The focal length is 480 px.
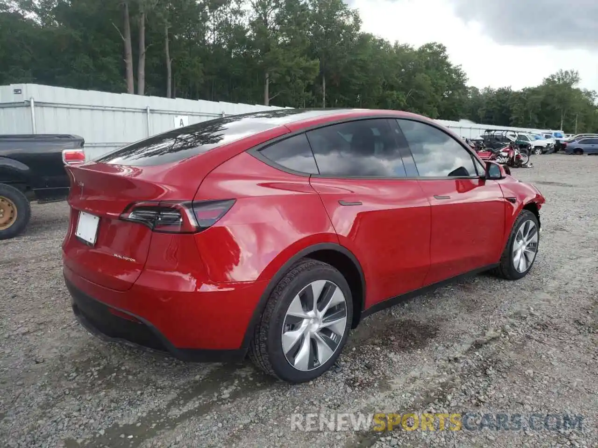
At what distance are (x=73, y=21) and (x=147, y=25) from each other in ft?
21.3

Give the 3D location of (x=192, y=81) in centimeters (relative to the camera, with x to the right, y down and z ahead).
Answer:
(-1173, -1563, 5328)

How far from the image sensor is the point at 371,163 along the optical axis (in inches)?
122

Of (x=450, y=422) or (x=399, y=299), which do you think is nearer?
(x=450, y=422)

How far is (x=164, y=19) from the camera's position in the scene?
41.8 meters

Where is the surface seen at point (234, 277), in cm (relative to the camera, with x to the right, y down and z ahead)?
(-31, 26, 234)

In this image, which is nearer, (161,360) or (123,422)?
(123,422)

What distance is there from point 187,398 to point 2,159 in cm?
535

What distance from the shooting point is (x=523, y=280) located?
15.3 ft

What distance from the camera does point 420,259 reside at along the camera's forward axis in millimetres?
3324

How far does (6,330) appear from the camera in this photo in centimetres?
347

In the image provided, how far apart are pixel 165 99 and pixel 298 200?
15.9m

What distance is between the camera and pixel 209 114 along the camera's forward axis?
18.8m

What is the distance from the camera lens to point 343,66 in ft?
218

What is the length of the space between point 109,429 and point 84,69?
46893 millimetres

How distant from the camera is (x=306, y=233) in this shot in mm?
2568

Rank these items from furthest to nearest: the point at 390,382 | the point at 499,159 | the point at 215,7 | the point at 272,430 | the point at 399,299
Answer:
1. the point at 215,7
2. the point at 499,159
3. the point at 399,299
4. the point at 390,382
5. the point at 272,430

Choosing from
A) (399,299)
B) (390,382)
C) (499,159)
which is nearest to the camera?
(390,382)

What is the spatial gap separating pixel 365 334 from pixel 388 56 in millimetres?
80038

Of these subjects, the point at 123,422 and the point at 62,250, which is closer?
the point at 123,422

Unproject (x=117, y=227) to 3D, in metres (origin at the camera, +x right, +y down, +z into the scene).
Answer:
(-0.92, 0.02, 2.45)

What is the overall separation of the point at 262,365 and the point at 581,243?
536 centimetres

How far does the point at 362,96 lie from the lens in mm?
72688
